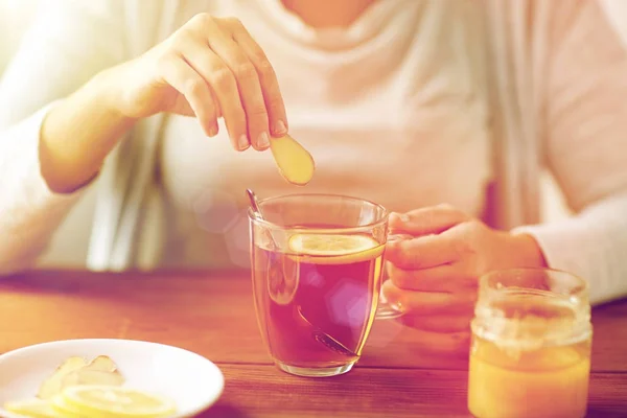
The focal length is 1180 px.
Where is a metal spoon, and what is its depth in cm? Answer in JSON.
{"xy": [315, 329], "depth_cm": 70.6}
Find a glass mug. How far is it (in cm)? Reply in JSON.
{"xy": [318, 278], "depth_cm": 69.5}
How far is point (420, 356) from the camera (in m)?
0.759
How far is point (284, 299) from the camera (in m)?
0.707
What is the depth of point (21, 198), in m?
0.914
